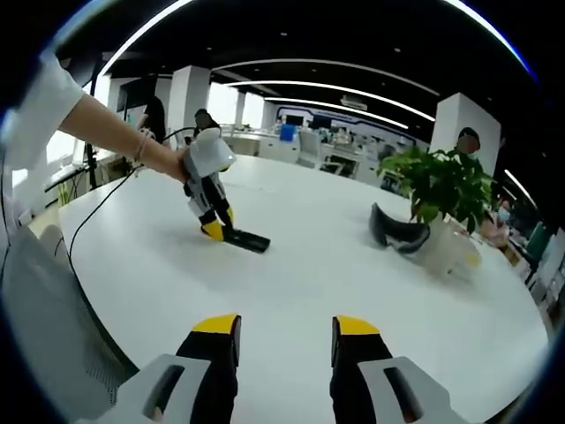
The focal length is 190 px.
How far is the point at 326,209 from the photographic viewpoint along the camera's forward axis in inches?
21.94

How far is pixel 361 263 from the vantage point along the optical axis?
0.348m

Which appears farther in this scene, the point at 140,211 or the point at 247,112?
the point at 247,112

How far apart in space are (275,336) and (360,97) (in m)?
5.703

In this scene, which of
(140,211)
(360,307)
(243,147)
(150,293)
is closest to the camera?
(150,293)

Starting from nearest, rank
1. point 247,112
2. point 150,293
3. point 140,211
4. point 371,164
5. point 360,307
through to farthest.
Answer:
1. point 150,293
2. point 360,307
3. point 140,211
4. point 371,164
5. point 247,112

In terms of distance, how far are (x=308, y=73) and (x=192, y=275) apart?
4.507m

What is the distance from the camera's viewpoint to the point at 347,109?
14.304 ft

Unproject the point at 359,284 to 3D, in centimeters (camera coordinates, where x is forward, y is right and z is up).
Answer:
(29.4, 13.2, -10.2)

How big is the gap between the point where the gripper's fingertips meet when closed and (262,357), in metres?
0.108

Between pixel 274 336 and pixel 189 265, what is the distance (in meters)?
0.178

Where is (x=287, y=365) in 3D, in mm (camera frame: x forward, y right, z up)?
(166, 4, -155)

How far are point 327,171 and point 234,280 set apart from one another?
6.827 feet

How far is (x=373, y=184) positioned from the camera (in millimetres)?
2305

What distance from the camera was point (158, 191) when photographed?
0.515 metres

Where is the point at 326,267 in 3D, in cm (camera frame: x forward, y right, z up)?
(32.6, 7.7, -7.4)

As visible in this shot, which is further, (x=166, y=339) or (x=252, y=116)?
(x=252, y=116)

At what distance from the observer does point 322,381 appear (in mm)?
150

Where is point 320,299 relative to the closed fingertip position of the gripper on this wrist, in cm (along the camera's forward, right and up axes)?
(13.2, 4.4, -5.4)

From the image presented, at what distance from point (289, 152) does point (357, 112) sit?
3518mm

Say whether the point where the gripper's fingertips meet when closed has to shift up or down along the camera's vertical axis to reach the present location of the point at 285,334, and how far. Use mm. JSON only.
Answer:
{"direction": "down", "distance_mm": 78}

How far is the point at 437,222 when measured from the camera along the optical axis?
1.069 ft

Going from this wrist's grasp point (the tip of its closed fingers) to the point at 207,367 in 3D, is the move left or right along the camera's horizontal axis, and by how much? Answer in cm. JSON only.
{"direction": "left", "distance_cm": 4.1}

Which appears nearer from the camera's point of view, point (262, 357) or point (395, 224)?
point (262, 357)

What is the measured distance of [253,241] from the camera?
0.343 m

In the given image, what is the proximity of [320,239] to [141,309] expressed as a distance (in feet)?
1.190

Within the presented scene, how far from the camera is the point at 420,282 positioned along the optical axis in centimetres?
31.0
